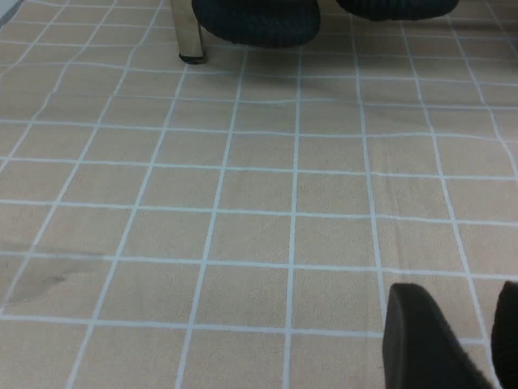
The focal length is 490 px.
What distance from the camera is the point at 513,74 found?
397 millimetres

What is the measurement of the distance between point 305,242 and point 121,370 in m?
0.117

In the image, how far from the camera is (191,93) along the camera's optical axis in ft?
1.284

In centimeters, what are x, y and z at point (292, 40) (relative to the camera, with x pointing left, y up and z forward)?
(-2.5, 11.2, 35.6)

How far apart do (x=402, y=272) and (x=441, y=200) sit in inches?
2.52

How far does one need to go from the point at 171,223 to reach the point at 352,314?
4.66 inches

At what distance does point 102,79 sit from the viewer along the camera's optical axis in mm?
409

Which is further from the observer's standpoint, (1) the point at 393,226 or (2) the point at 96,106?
(2) the point at 96,106

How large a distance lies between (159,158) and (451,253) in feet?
0.643

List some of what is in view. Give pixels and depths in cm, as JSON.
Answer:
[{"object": "shelf leg", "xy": [186, 33], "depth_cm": 40.5}]

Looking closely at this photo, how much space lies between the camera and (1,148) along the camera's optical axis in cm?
34.7

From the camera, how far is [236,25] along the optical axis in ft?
1.141

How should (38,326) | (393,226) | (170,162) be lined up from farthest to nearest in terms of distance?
(170,162)
(393,226)
(38,326)

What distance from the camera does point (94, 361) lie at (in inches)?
9.06

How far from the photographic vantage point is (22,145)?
1.141 ft

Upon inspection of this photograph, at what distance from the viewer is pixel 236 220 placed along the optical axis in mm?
292

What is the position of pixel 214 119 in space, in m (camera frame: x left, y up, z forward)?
(0.033, 0.056, 0.366)

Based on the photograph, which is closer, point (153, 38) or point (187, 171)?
point (187, 171)
